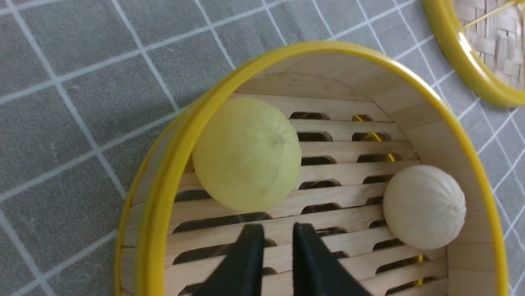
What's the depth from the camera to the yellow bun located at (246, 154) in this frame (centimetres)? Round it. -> The camera is 15 centimetres from the yellow bun located at (246, 154).
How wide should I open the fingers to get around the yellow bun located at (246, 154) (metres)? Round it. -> Maybe 0.05 metres.
